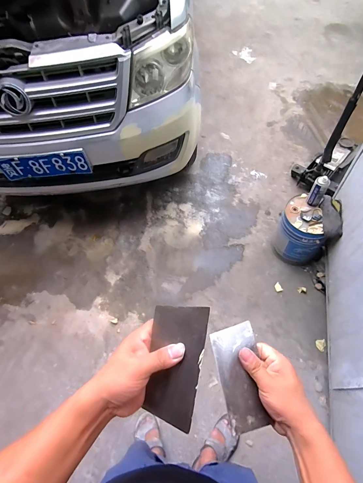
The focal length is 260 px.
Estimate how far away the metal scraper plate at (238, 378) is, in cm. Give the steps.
Edges: (229, 327), (254, 430)
Actual span ≈ 15.5 cm
Span in pixels = √((254 − 229)² + (430 − 327)²) = 106 px
Depth = focal length × actual span / span in pixels = 260 × 15.5 / 106 = 38.0 cm
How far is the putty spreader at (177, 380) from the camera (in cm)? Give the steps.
Edges: (183, 307), (167, 423)
Actual span ≈ 14.3 cm
Span in pixels = √((183 − 167)² + (423 − 307)²) = 117 px
Depth = focal length × actual span / span in pixels = 260 × 14.3 / 117 = 31.8 cm
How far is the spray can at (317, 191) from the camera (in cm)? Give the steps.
Edges: (325, 175), (310, 206)
Actual span ≈ 17.3 cm
Span in pixels = √((325 − 310)² + (206 − 175)²) = 34 px
Depth = focal length × actual span / span in pixels = 260 × 17.3 / 34 = 132.3 cm
